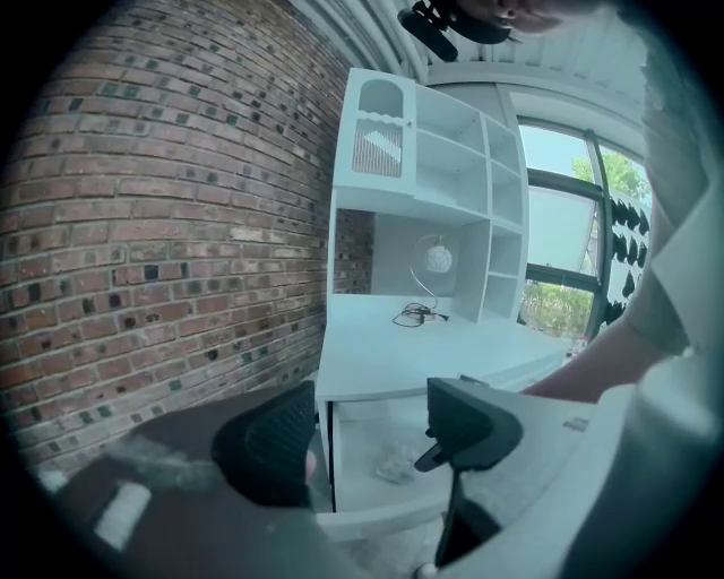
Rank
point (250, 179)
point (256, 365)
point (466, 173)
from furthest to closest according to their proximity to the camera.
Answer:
point (466, 173) > point (256, 365) > point (250, 179)

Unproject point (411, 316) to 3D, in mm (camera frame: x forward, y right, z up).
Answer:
(776, 209, -96)

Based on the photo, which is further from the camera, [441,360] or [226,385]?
[226,385]

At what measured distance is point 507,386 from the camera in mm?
380

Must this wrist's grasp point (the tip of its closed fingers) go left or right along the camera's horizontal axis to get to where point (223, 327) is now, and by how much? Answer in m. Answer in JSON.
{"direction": "left", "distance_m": 0.495}

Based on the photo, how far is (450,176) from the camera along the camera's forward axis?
78.6cm

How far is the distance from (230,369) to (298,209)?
0.702 m

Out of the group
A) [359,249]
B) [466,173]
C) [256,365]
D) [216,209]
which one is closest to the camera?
[216,209]

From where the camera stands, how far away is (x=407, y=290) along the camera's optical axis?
1.287m

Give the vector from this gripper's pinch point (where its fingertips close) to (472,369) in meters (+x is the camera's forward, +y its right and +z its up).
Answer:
(0.262, 0.260, -0.133)

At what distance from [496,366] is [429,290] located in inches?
31.36

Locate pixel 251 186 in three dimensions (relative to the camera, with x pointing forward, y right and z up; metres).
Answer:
(0.473, -0.404, 0.387)

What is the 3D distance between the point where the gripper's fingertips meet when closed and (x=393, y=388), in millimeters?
245

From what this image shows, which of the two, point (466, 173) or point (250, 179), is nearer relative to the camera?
point (250, 179)

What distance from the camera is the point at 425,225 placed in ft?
3.715

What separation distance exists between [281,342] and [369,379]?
53.6 centimetres

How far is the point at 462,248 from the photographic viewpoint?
843 mm

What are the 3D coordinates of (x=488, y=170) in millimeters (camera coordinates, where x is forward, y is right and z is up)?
(587, 567, 586)

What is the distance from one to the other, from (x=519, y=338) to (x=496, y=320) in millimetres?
239

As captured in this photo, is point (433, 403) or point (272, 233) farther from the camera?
point (272, 233)

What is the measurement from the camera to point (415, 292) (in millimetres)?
1260

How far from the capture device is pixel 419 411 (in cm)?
43.5

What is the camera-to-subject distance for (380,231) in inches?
51.27

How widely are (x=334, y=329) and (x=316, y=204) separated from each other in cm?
60.7

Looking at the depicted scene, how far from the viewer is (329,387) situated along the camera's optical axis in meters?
0.305

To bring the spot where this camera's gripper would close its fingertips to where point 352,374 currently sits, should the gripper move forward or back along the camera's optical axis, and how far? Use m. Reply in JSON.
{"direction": "forward", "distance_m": 0.243}

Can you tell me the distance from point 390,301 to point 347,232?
1.675ft
